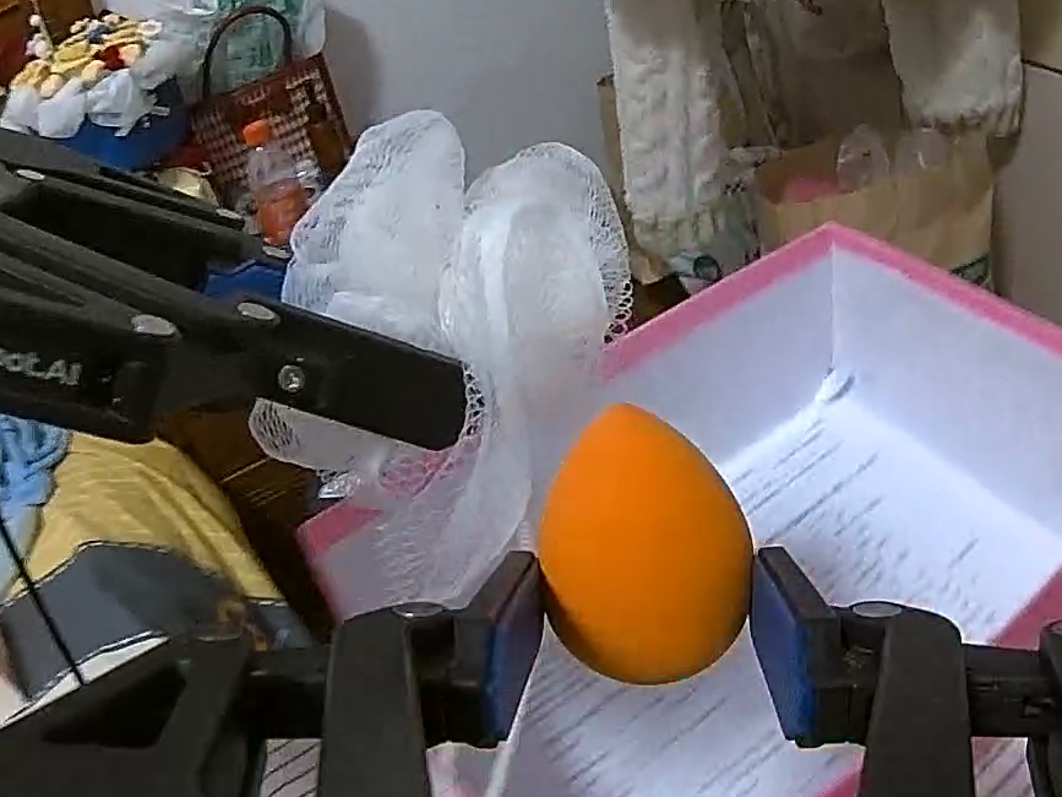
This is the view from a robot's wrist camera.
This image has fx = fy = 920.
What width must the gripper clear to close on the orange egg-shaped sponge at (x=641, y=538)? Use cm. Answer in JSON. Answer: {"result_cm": 3.9}
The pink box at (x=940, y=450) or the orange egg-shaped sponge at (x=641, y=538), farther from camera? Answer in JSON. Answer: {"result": "pink box"}
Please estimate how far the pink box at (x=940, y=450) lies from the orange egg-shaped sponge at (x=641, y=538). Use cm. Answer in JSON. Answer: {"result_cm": 34.2}
